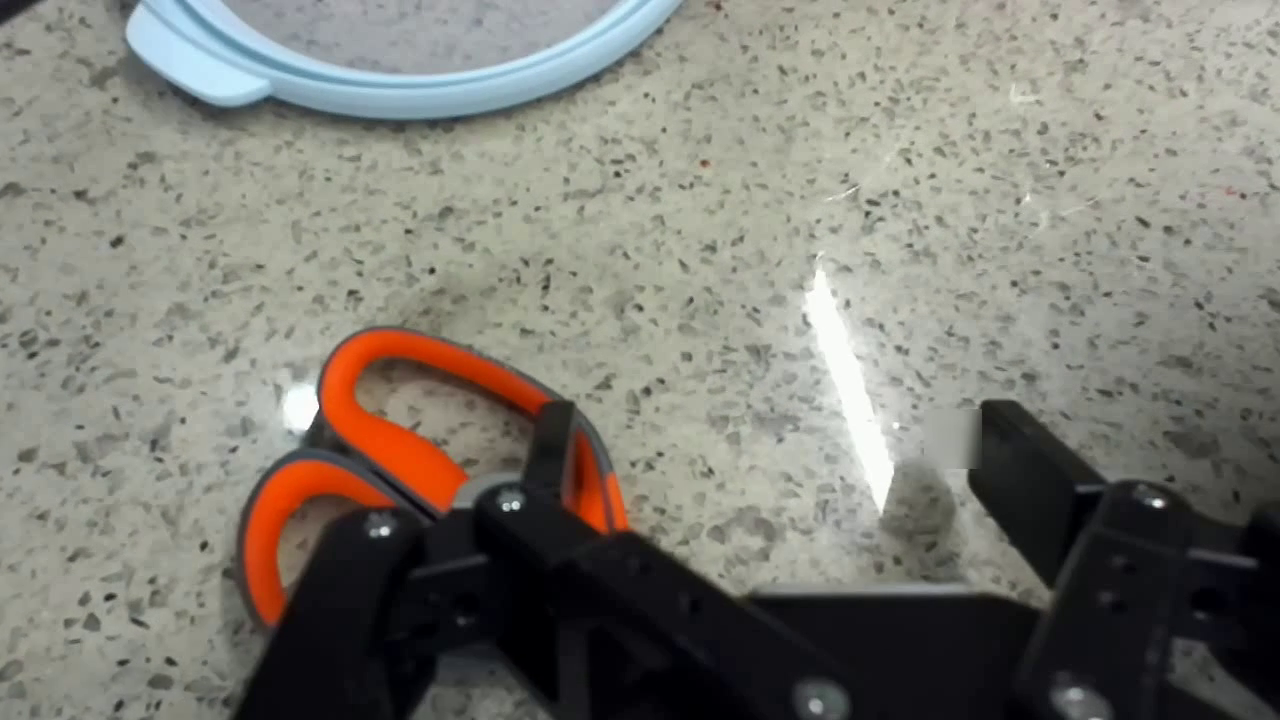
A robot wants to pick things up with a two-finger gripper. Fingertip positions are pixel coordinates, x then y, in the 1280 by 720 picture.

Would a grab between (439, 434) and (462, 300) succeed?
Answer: Yes

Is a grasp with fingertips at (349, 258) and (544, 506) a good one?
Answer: No

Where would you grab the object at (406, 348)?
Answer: [[265, 372], [611, 377]]

